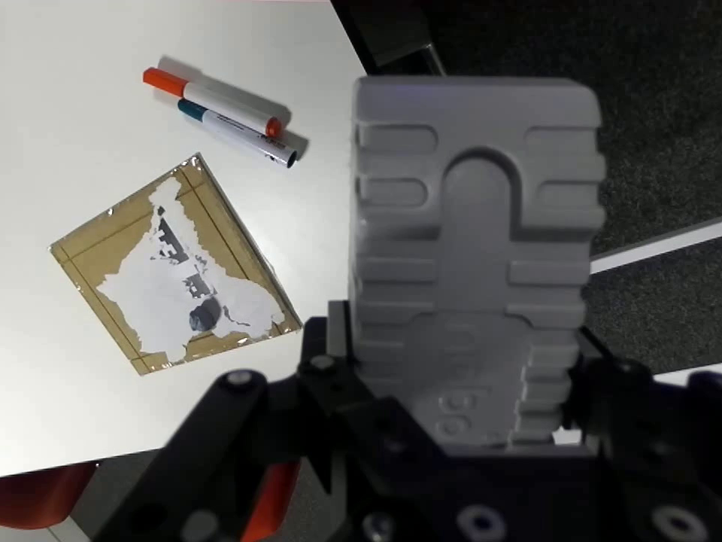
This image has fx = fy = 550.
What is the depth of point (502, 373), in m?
0.135
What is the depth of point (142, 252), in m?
0.597
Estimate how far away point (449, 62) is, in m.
1.037
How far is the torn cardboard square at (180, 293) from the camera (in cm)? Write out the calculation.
True span ≈ 19.5 cm
Edges: (123, 200), (217, 352)
Apparent span = √((217 − 123)² + (352 − 200)²) = 179 px
Depth = focal length × true span / apparent span = 550 × 19.5 / 179 = 59.9 cm
